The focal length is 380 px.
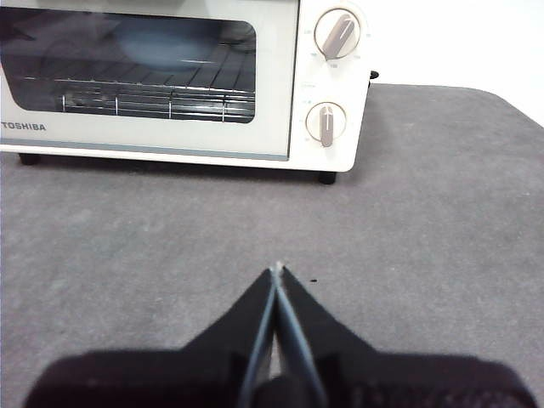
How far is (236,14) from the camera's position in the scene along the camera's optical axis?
11.97 inches

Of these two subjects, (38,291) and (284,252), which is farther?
(284,252)

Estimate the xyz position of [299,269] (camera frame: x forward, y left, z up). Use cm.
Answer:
(30.0, -1.6, -5.3)

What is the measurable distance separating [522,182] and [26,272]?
1.631 feet

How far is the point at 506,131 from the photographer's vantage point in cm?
57.1

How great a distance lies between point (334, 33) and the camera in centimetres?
30.4

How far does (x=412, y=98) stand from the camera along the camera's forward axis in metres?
0.677

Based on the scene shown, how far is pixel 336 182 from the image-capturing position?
41.7 centimetres

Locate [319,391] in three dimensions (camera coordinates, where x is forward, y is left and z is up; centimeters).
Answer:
(7.1, -0.7, -3.5)

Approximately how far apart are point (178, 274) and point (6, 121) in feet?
0.752

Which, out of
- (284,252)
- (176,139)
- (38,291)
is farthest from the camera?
(176,139)

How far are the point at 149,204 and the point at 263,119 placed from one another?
133 mm

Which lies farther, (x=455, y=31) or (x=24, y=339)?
(x=455, y=31)

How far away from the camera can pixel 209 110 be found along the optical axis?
0.351 meters

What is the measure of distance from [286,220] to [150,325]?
0.152m

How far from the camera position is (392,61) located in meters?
0.718

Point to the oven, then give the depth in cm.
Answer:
(289,127), 36.0 cm

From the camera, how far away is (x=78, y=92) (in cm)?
34.2

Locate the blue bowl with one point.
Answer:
(161, 42)
